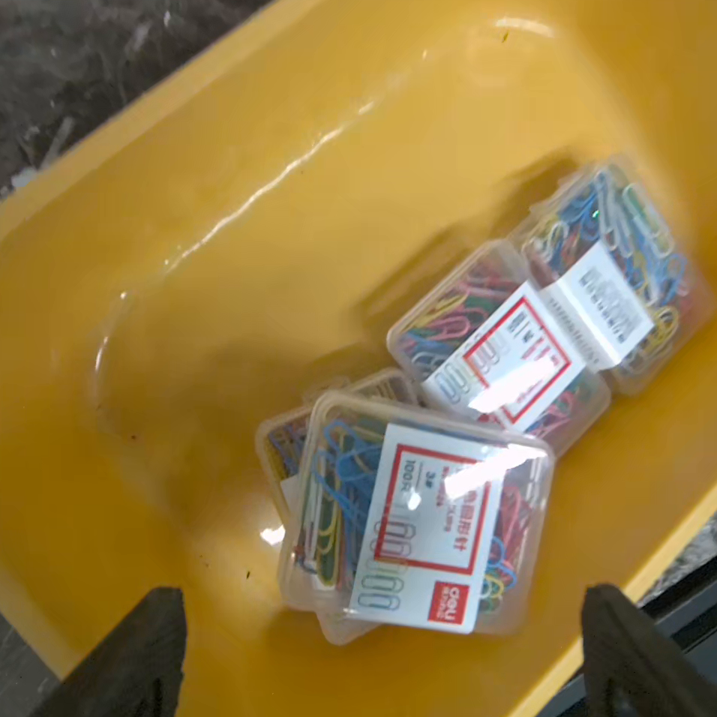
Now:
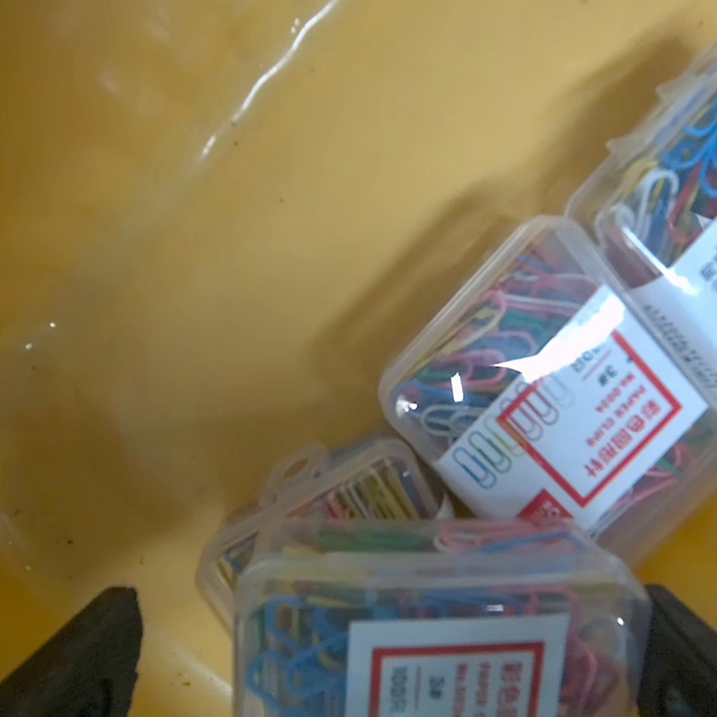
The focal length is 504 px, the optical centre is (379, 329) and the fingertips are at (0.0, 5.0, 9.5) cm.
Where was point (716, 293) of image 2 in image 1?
[588, 294]
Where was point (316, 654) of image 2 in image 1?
[353, 456]
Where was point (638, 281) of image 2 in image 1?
[546, 283]
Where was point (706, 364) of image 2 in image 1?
[584, 341]
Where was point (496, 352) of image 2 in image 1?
[463, 318]
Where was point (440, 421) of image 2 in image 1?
[425, 363]
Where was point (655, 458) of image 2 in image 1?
[556, 395]
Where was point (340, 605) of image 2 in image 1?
[370, 433]
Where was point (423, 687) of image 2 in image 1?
[422, 477]
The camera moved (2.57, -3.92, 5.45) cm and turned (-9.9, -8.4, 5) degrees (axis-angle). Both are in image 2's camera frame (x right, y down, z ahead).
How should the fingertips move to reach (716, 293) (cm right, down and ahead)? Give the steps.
Match in image 1: (588, 294)
Lens distortion: small
With the camera's turn undone = (588, 294) rotated by (9.9, 8.4, -5) degrees = (681, 174)
Parallax in y = 174 - 293 = -119 px
Pixels from centre = 174 - 329 = -155 px
Depth = (focal length * move down - pixels from centre * move ahead) / parallax = (504 * (-3.92) - (-155) * 5.45) / (-119) = (-1975.68 - (-844.75)) / (-119) = -1130.93 / (-119) = 9.5 cm
Right of the camera = (x - centre x) * depth / focal length = (716 - 379) * 9.5 / 504 = 6.4 cm
Down from the camera = (y - centre y) * depth / focal length = (293 - 329) * 9.5 / 504 = -0.7 cm
Offset = (right, down, depth) - fingertips = (6.4, -0.7, 9.5) - (0.0, 5.0, 9.5) = (6.4, -5.7, 0.0) cm
Between the fingers? no
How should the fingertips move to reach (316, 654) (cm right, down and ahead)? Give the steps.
Match in image 1: (353, 456)
Lens distortion: small
With the camera's turn undone = (353, 456) rotated by (9.9, 8.4, -5) degrees = (434, 365)
Parallax in y = 365 - 654 = -289 px
Pixels from centre = 365 - 329 = 36 px
Depth = (focal length * move down - pixels from centre * move ahead) / parallax = (504 * (-3.92) - 36 * 5.45) / (-289) = (-1975.68 - 196.2) / (-289) = -2171.88 / (-289) = 7.5 cm
Right of the camera ≈ -1.0 cm
Down from the camera ≈ 4.6 cm
Offset = (right, down, depth) - fingertips = (-1.0, 4.6, 7.5) - (0.0, 5.0, 9.5) = (-1.0, -0.4, -2.0) cm
Between the fingers? maybe
